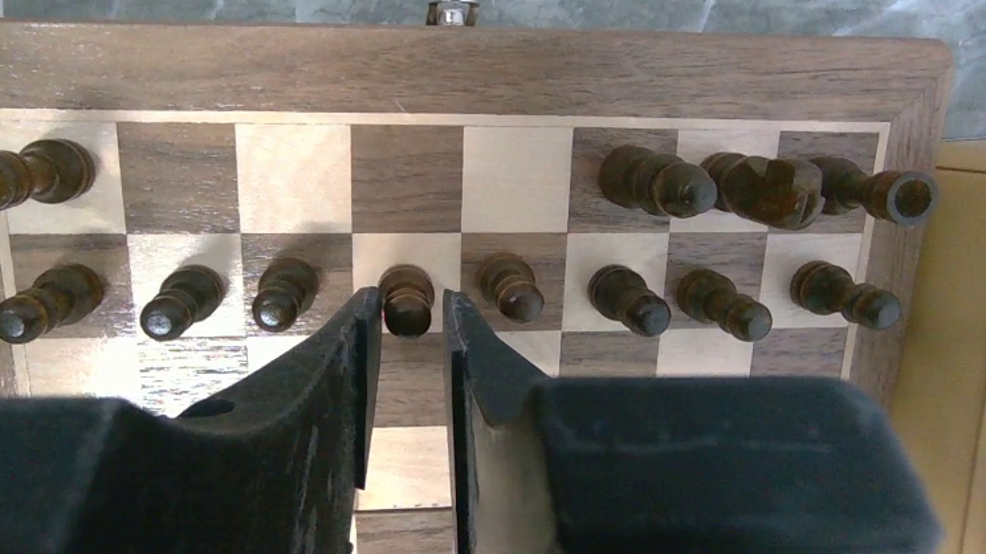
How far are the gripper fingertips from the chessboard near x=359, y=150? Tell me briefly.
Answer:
From the fingertips, the distance to the chessboard near x=359, y=150 comes to 44 mm.
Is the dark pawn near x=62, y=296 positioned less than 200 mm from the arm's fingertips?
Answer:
Yes
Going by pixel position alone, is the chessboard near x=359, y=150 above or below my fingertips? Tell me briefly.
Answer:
The chessboard near x=359, y=150 appears above the fingertips in the photo.
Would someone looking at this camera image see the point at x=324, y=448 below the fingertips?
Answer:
Yes.
